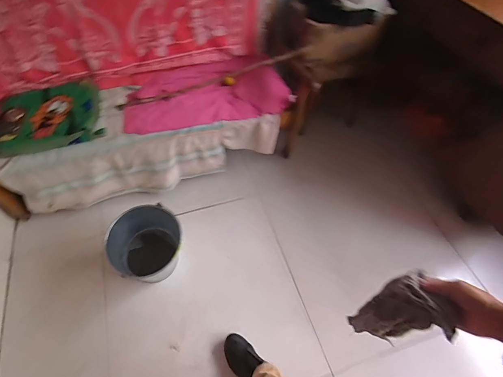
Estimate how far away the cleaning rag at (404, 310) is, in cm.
57.7
